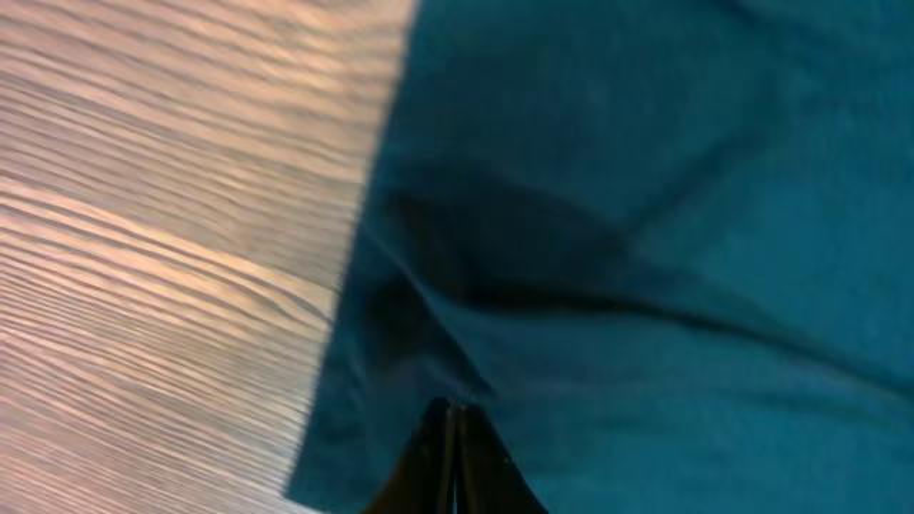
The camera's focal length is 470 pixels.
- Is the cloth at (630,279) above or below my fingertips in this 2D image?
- above
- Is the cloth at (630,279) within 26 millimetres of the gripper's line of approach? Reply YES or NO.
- NO
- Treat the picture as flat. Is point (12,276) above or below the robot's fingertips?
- above
